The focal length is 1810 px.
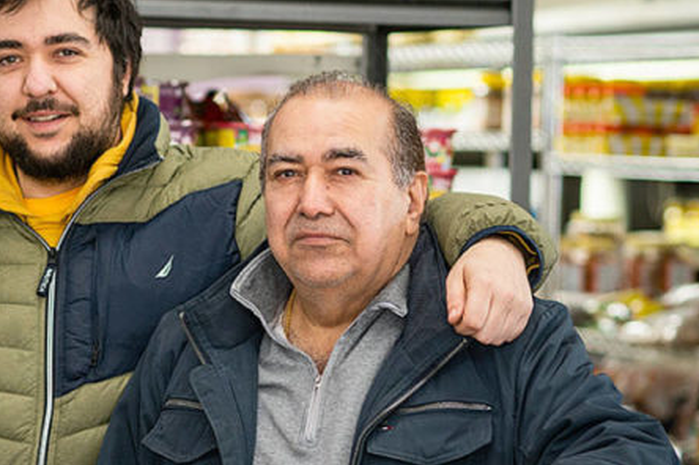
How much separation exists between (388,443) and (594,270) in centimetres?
620

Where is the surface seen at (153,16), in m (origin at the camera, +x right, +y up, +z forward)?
(-0.40, 0.44, 3.69)

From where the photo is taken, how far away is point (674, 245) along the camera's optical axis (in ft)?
26.9

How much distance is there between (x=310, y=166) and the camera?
7.25ft

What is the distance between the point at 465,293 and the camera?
7.21 ft

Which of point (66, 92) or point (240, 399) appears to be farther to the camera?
point (66, 92)

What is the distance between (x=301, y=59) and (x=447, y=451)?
232 centimetres

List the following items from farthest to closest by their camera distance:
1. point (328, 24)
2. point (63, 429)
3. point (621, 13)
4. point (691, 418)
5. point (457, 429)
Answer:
point (621, 13) > point (691, 418) > point (328, 24) > point (63, 429) > point (457, 429)

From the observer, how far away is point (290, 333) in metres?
2.30

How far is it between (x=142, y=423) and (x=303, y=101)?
483 millimetres

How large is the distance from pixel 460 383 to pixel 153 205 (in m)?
0.70

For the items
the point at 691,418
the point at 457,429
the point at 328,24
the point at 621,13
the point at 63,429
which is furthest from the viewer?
the point at 621,13

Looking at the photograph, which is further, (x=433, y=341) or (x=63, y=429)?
(x=63, y=429)

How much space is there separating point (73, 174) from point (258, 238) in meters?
0.29

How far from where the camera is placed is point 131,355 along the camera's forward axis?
2.63 meters

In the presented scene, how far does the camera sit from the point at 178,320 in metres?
2.37

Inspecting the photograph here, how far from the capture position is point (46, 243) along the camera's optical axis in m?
2.68

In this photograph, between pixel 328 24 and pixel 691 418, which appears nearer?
pixel 328 24

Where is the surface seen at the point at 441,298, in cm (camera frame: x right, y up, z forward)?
(11, -8, 225)

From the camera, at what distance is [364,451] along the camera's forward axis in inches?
84.4

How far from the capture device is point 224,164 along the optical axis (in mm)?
2833

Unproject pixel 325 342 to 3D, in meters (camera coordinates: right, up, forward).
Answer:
(-0.03, -0.14, 2.28)

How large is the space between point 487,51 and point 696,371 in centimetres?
219
